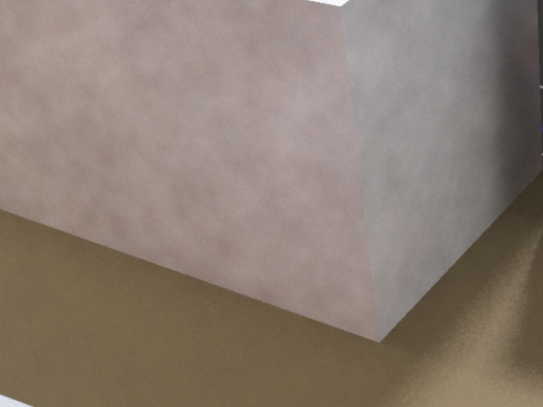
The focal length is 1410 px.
<question>What's the depth of point (105, 324) in this frame?
1) 570mm 2) 880mm 3) 1359mm</question>
<answer>2) 880mm</answer>
<question>Distance of point (490, 173) relative to point (34, 88)?
1) 155mm 2) 575mm 3) 298mm 4) 1108mm</question>
<answer>3) 298mm</answer>
<question>Estimate the distance from the camera to point (119, 112).
1) 400mm 2) 865mm</question>
<answer>2) 865mm</answer>
<question>So how far away from us is point (531, 122) in this picture?
1) 927mm 2) 1728mm</question>
<answer>1) 927mm</answer>
<question>I want to know how far point (34, 88) is from the camera.
1) 907mm 2) 1977mm 3) 4311mm</question>
<answer>1) 907mm</answer>
<question>From the camera, how far is point (501, 362)?
1) 478mm 2) 802mm</question>
<answer>2) 802mm</answer>
<question>Estimate, in the real 3D scene, the distance from point (119, 112) to point (531, 122).
1) 2367mm 2) 1150mm 3) 271mm 4) 559mm</question>
<answer>3) 271mm</answer>
<question>Estimate the distance from the camera to point (490, 173).
1) 896mm 2) 1593mm</question>
<answer>1) 896mm</answer>
